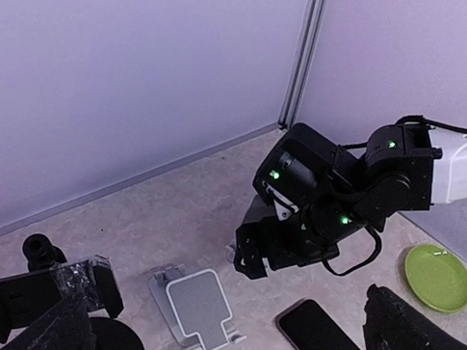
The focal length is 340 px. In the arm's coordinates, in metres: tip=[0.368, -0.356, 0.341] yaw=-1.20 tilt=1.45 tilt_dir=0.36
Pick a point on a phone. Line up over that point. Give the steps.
Phone: at (306, 326)
Where the gripper would land: below the image
Error right in the image: about 0.158 m
Error up in the image: about 0.155 m
Image right, in the arm's axes = (cos(yaw), sin(yaw)) = (cos(-1.20), sin(-1.20)) = (0.362, -0.932)
Image up, in the arm's axes = (-sin(yaw), cos(yaw)) = (0.932, 0.362)
Move = error right * image right + error up * image up = 0.158 * (0.362, -0.932) + 0.155 * (0.932, 0.362) = (0.202, -0.091) m
Goal = tip + move = (0.368, -0.356) + (0.202, -0.091) = (0.570, -0.447) m
Length of the move = sqrt(0.202^2 + (-0.091)^2) = 0.222 m
Already lined up (within 0.02 m)? 0.222 >= 0.02, so no
